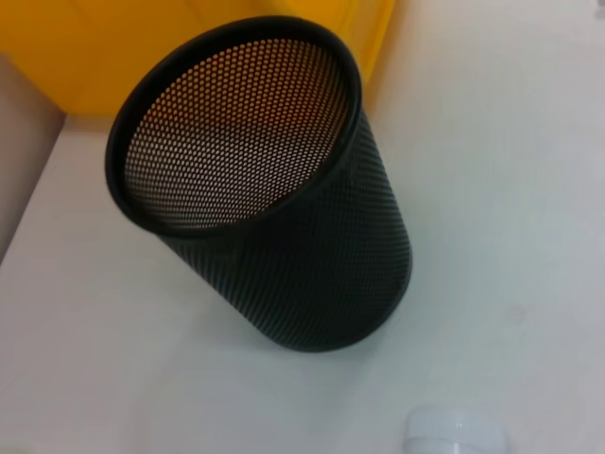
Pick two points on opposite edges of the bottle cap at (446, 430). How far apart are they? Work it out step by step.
Real size: about 3.4 cm
Edge pixels: (405, 430), (503, 430)
Size in the image = 503 - 405 = 98 px
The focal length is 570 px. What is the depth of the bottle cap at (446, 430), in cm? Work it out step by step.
Depth = focal length * real size / size in the image = 570 * 3.4 / 98 = 19.8 cm
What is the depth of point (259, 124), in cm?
23.2
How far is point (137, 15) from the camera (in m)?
0.252
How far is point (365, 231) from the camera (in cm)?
18.8
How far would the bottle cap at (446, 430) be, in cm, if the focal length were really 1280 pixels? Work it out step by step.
Depth = focal length * real size / size in the image = 1280 * 3.4 / 98 = 44.4 cm
